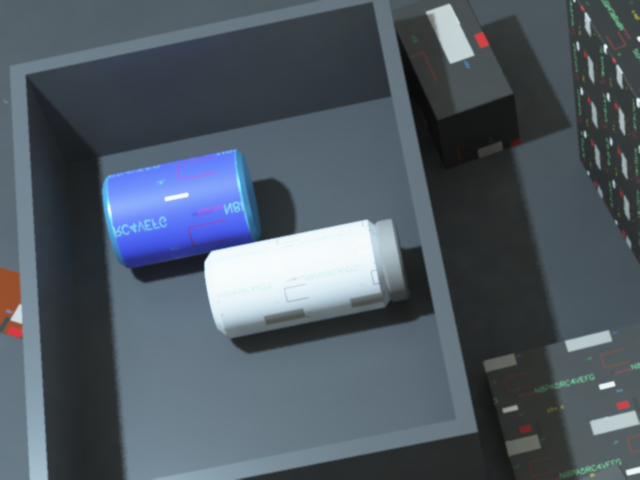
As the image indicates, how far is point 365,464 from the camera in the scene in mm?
1280

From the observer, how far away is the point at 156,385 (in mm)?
1465

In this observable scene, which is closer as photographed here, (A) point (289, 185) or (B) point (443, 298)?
(B) point (443, 298)

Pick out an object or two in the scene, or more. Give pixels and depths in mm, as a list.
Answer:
- can [181,209]: 1471 mm
- box [455,80]: 1504 mm

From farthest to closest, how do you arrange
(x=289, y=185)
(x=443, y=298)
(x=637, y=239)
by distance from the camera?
(x=289, y=185)
(x=637, y=239)
(x=443, y=298)

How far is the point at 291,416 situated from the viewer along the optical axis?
1.430m

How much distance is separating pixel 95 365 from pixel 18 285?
0.352 feet

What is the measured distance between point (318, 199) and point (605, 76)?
29.1 cm

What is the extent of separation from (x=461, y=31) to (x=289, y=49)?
13.7 cm

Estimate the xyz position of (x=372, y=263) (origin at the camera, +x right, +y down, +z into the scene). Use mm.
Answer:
(38, 17, 1422)

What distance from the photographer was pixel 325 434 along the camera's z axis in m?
1.417

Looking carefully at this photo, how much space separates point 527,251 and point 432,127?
128mm

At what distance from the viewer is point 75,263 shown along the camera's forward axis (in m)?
1.542

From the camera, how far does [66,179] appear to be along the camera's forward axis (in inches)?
62.64

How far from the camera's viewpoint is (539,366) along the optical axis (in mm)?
1402

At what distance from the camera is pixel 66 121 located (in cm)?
155.8

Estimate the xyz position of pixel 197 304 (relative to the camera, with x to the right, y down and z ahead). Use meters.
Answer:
(-0.095, 0.050, 1.501)
